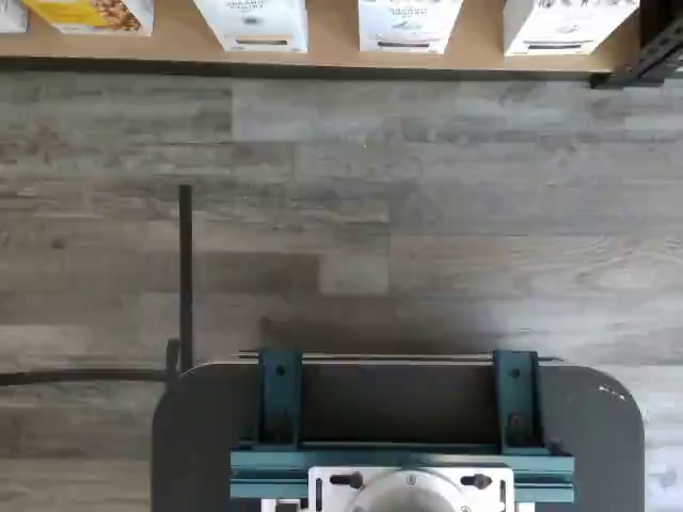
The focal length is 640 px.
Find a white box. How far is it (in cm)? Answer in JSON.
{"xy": [264, 24], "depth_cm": 82.2}
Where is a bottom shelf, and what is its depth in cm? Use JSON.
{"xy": [331, 53], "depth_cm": 92.6}
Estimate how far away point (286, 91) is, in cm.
99.9
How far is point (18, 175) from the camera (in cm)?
100.8
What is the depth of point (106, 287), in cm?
100.2
